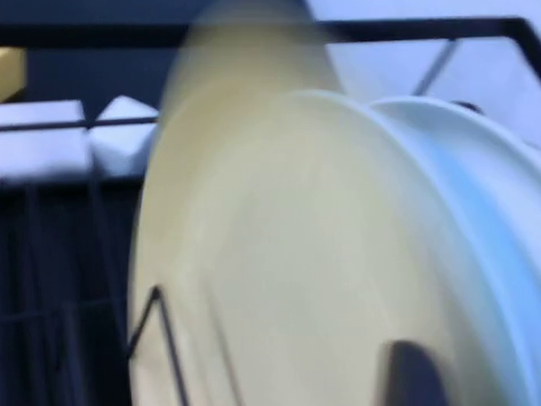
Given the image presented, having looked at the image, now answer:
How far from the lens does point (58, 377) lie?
11.83 inches

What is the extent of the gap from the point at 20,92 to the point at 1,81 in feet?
0.06

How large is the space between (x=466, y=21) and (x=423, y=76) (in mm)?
145

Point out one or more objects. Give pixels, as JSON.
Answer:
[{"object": "yellow plate", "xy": [287, 281]}, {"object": "light blue plate", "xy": [493, 225]}]

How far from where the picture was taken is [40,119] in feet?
1.19

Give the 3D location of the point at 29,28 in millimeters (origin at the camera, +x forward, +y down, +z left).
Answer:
(258, -66, 90)

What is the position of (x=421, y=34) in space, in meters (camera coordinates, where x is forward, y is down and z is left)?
(0.324, -0.077, -0.069)

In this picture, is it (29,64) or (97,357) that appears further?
(29,64)

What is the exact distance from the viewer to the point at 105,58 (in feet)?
1.40

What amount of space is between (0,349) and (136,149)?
12.5 centimetres

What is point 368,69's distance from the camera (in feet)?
1.59

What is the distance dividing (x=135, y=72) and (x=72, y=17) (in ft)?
0.19

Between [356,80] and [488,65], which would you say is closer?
[488,65]

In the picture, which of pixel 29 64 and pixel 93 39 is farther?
pixel 29 64

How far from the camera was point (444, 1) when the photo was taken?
1.404ft

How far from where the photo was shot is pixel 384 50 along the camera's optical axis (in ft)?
1.59

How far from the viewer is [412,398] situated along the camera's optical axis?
3.74 inches

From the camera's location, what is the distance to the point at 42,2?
0.44 m
